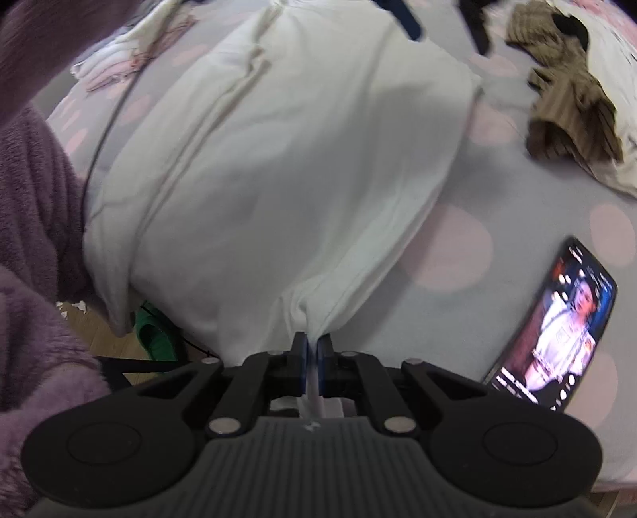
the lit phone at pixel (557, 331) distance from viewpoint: 157 millimeters.
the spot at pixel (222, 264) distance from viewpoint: 229 millimeters.
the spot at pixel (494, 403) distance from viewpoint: 59 millimeters.
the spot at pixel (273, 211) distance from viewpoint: 235 millimeters.
